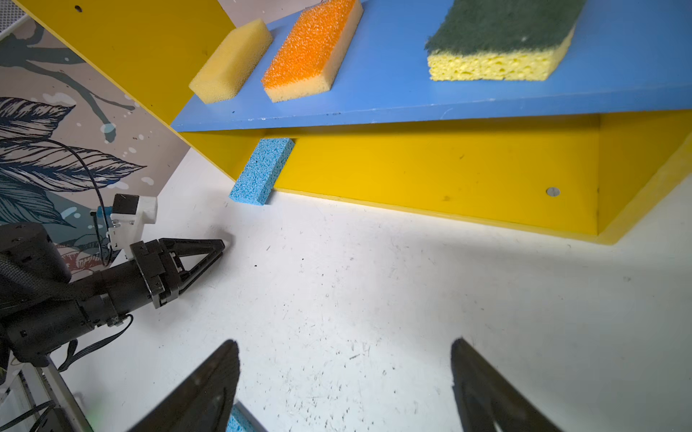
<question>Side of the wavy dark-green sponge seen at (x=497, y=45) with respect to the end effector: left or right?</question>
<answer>right</answer>
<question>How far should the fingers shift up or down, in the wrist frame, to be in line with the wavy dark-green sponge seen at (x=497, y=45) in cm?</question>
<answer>10.4 up</answer>
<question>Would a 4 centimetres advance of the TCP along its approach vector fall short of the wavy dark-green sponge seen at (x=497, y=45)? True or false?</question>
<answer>True</answer>
